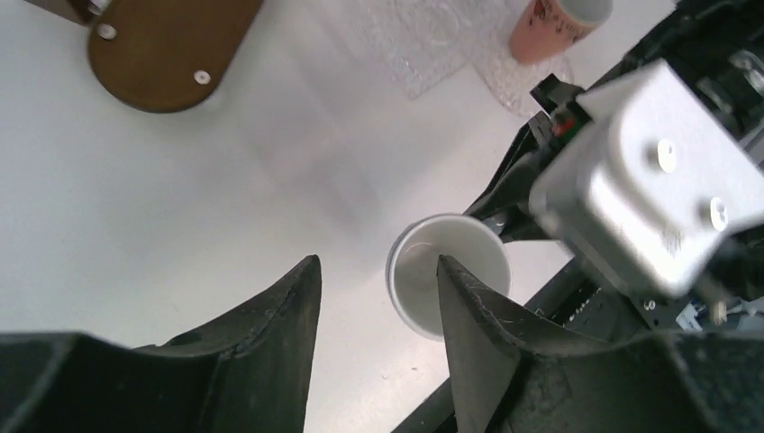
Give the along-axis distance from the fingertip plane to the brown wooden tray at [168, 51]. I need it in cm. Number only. 22.2
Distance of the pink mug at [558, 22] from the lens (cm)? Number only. 35.4
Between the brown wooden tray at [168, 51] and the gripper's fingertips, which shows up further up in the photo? the brown wooden tray at [168, 51]
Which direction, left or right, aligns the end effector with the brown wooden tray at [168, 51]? left
